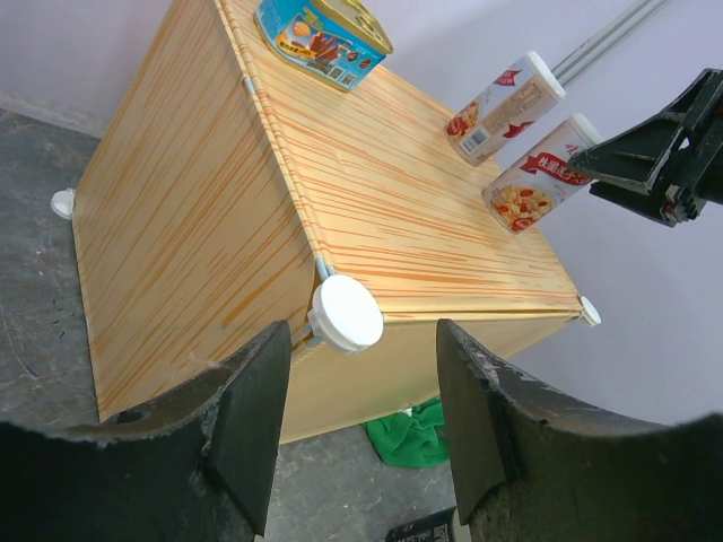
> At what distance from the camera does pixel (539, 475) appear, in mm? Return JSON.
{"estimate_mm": 61}
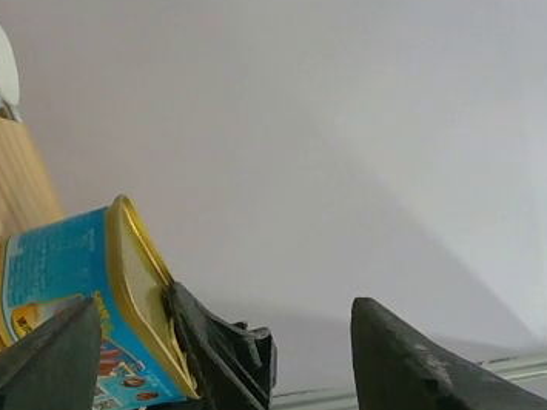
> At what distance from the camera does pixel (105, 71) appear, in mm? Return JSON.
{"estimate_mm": 433}
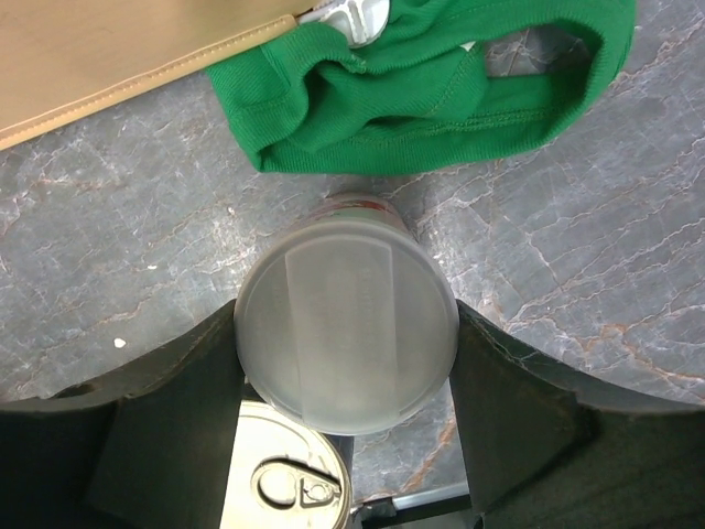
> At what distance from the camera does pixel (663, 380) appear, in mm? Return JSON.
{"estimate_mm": 249}
